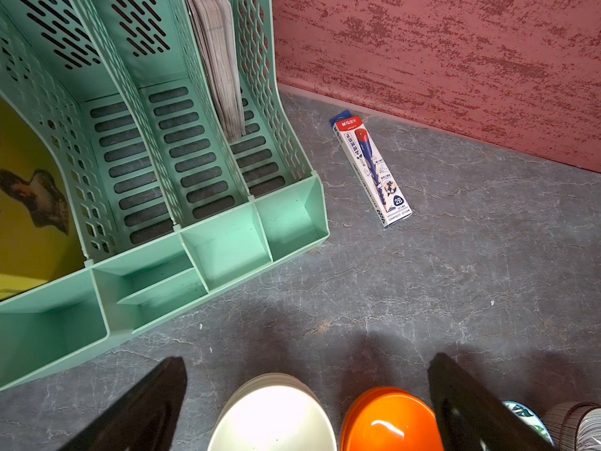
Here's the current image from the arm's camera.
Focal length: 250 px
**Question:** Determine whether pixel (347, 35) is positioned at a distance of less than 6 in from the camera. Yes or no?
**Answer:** no

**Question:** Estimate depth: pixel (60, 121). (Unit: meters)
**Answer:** approximately 0.292 m

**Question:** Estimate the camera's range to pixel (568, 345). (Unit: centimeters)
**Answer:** approximately 39.0 cm

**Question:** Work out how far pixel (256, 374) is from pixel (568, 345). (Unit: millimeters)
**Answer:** approximately 482 mm

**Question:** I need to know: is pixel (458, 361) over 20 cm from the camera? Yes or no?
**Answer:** yes

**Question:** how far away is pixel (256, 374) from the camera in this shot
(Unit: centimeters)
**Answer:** approximately 31.2 cm

